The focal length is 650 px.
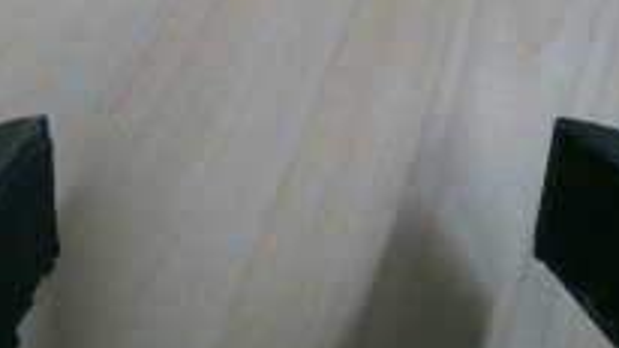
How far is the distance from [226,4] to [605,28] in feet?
0.269

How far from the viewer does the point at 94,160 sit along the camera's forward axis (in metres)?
0.112

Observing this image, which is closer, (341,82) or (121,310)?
(121,310)

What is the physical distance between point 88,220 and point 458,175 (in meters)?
0.068

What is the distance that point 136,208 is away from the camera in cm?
11.2

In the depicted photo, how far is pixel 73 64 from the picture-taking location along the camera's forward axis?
0.380 feet

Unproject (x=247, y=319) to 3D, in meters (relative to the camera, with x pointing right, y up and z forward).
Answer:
(-0.011, -0.024, 0.111)

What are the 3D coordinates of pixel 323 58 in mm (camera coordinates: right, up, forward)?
(2, 23, 128)

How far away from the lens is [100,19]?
11.9 cm

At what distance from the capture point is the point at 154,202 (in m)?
0.113

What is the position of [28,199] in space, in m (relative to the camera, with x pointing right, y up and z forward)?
(-0.035, -0.003, 0.080)

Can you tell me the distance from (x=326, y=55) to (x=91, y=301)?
0.206 ft

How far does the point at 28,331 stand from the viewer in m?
0.103

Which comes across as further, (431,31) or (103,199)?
(431,31)

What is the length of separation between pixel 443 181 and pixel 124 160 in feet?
0.194

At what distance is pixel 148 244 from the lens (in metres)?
0.111

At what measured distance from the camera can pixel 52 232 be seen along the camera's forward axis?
0.093 metres

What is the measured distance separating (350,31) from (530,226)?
0.050 metres

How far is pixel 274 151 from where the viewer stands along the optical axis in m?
0.120

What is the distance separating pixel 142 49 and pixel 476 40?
0.068 metres

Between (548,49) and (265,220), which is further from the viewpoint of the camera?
(548,49)
